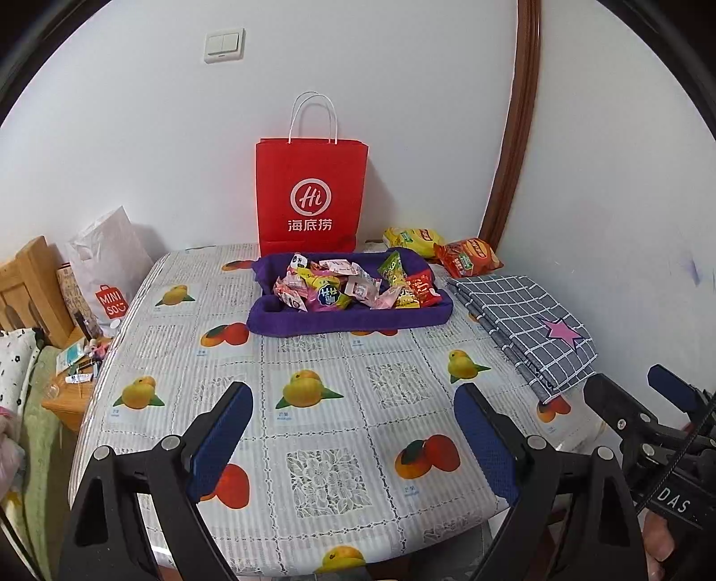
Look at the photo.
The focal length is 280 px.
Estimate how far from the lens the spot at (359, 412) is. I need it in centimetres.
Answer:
32.7 centimetres.
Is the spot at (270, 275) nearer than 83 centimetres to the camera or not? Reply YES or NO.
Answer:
YES.
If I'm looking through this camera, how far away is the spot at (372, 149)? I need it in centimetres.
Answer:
60.0 centimetres.
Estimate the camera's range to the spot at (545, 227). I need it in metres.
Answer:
0.615 metres.
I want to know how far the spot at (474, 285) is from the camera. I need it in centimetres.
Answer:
55.9 centimetres.
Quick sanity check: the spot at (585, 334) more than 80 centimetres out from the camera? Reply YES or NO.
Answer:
NO.
